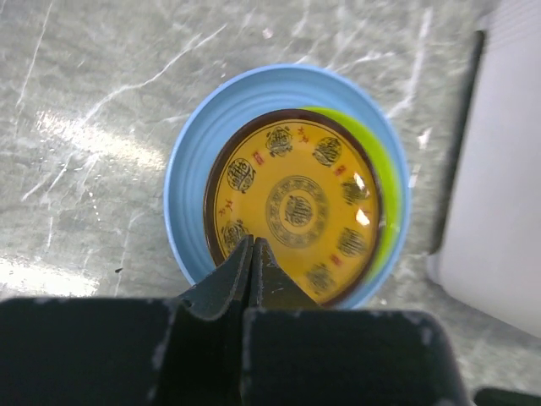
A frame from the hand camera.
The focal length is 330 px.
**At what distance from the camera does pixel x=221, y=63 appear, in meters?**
roughly 0.249 meters

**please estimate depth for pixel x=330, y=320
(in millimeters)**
roughly 33 millimeters

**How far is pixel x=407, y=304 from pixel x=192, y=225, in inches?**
roughly 8.8 inches

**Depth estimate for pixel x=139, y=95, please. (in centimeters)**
roughly 23.0 centimeters

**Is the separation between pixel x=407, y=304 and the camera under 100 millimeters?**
no

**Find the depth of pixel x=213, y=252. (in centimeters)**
roughly 21.8 centimeters

